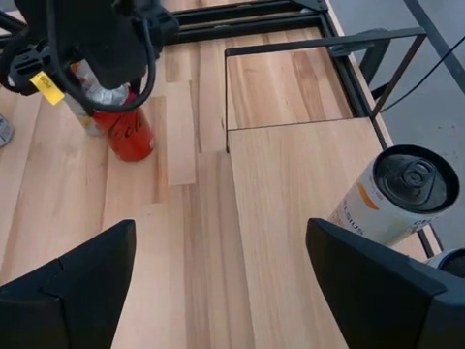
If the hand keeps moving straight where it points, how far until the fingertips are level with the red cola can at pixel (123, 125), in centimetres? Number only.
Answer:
31.2
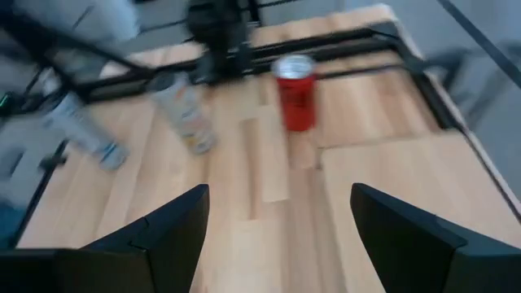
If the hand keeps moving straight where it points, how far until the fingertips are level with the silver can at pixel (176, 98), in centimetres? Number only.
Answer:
28.3
